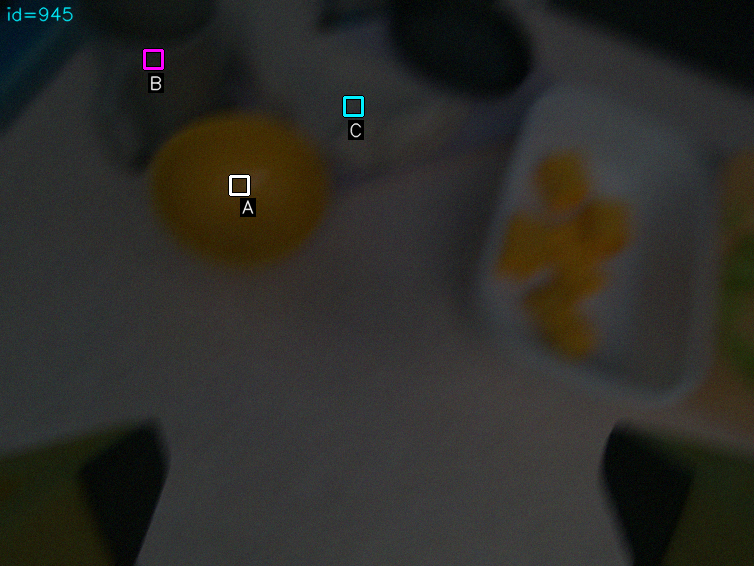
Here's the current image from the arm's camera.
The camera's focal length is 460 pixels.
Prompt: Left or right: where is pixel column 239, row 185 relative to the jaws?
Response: Left

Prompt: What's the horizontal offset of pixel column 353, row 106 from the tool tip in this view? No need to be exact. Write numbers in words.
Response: Left by three centimetres

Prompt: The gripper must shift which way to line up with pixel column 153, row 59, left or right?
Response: Left

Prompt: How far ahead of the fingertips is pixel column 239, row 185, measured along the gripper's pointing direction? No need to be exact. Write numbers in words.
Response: Twenty-six centimetres

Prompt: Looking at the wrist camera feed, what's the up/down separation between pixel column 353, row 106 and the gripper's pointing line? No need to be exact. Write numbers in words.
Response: Up by three centimetres

